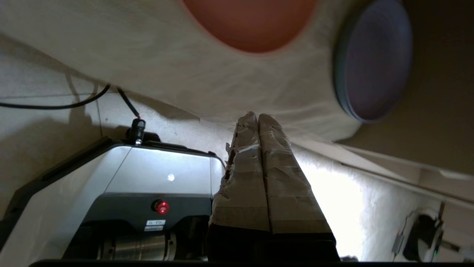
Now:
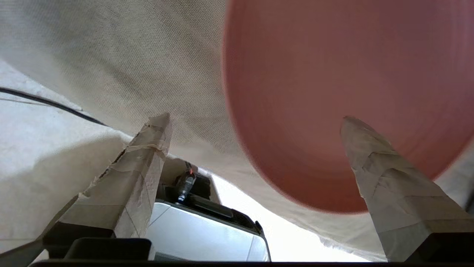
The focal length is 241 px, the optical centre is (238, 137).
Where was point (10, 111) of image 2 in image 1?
out of view
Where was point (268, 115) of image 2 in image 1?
out of view
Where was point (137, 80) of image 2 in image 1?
out of view
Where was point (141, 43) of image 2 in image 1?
out of view
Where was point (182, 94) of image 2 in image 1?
out of view
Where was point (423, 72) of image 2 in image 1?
out of view
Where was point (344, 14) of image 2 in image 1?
out of view
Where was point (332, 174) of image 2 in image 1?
[244, 32]
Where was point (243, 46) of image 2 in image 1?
out of view
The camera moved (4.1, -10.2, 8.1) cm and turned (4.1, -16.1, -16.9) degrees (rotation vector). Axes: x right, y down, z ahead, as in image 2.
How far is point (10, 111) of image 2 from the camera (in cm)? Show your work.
Match in image 1: out of view, so can't triangulate
Estimated depth ~ 48.7 cm
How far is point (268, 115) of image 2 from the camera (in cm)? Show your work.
Match in image 1: out of view, so can't triangulate
Estimated depth ~ 13.7 cm
